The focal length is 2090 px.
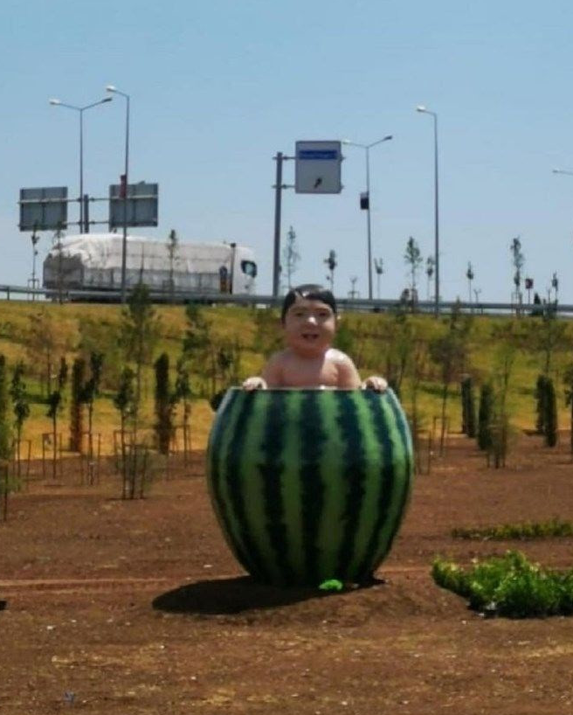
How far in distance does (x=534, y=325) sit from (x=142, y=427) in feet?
67.1

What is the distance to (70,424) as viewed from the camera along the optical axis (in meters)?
38.9

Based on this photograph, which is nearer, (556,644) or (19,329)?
(556,644)

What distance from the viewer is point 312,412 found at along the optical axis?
13863mm

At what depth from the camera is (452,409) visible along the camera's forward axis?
49408 mm

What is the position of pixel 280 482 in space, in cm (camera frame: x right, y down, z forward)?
(-4, 82, 1381)

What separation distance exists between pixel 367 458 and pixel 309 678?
3055 millimetres

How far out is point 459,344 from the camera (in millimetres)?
49984

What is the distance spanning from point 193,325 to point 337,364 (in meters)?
33.6

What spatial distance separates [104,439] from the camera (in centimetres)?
3885

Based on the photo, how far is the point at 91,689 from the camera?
1084 centimetres

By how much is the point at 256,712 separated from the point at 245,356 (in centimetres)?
4299

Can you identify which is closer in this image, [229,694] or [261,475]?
[229,694]

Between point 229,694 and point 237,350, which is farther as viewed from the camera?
point 237,350

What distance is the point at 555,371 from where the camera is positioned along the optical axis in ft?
172

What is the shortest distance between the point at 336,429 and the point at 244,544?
1.08 metres

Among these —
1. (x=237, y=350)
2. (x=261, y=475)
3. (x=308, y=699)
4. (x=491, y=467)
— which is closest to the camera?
(x=308, y=699)

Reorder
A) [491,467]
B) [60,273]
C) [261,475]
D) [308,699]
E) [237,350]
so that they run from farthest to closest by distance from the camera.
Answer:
1. [60,273]
2. [237,350]
3. [491,467]
4. [261,475]
5. [308,699]

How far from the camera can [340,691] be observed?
1064cm

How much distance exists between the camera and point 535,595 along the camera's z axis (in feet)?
43.0

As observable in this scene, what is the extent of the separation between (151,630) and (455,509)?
1067 centimetres

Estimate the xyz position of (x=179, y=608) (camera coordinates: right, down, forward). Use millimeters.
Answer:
(-702, 1646, 13757)

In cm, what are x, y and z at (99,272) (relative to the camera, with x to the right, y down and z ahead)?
(-709, -322, 7900)
